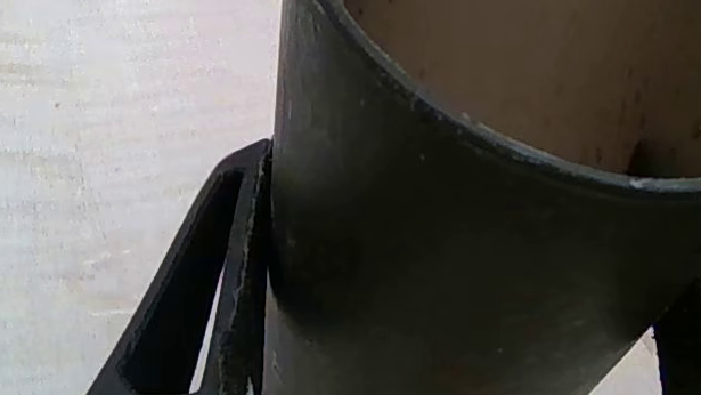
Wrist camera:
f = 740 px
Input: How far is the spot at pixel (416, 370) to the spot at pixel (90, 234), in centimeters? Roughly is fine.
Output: roughly 10 cm
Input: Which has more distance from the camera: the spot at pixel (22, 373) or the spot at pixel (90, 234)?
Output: the spot at pixel (90, 234)
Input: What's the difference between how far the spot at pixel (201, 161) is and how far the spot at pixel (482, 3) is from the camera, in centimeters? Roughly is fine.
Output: roughly 6 cm
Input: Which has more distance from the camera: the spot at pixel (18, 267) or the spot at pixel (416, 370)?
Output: the spot at pixel (18, 267)
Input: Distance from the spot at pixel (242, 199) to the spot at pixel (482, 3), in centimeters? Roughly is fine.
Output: roughly 6 cm
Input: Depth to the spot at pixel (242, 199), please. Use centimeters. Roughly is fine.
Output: roughly 12 cm
